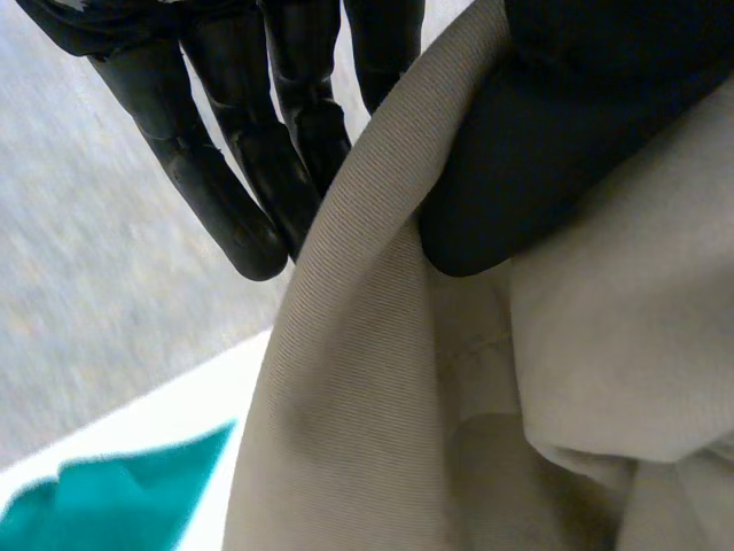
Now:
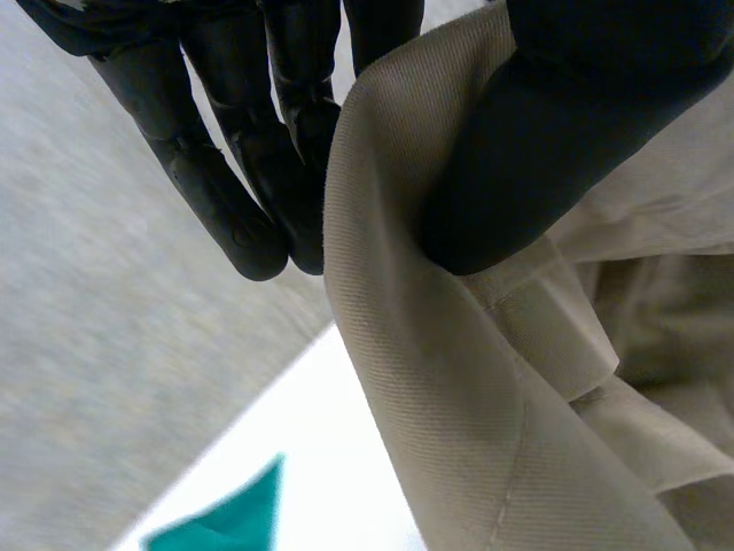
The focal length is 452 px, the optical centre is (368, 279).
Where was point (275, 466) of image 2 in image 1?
[225, 430]
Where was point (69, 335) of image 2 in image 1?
[52, 221]
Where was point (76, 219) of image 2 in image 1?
[94, 98]
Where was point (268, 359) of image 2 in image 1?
[257, 312]
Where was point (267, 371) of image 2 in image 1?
[252, 324]
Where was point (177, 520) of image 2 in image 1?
[107, 451]
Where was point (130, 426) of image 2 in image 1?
[90, 336]
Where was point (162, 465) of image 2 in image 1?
[112, 387]
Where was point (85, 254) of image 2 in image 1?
[93, 138]
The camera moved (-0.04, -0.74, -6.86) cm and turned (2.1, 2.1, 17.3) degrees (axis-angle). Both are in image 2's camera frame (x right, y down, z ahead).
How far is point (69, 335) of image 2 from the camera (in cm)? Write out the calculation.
Same point in image 1: (52, 221)
Lens distortion: small
Without the rotation = (52, 221) rotated by (-2.1, -2.1, -17.3) degrees = (26, 338)
Parallax in x = 26 - 69 = -43 px
Pixels from centre = 26 - 368 = -342 px
Depth = (focal length * move right - pixels from centre * move ahead) / parallax = (452 * (-0.04) - (-342) * (-6.86)) / (-43) = (-18.08 - 2346.12) / (-43) = -2364.2 / (-43) = 55.0 cm
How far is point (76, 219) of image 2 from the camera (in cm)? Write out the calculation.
Same point in image 1: (94, 98)
Lens distortion: small
Without the rotation = (94, 98) rotated by (-2.1, -2.1, -17.3) degrees = (34, 205)
Parallax in x = 34 - 76 = -42 px
Pixels from centre = 34 - 368 = -334 px
Depth = (focal length * move right - pixels from centre * move ahead) / parallax = (452 * (-0.04) - (-334) * (-6.86)) / (-42) = (-18.08 - 2291.24) / (-42) = -2309.32 / (-42) = 55.0 cm
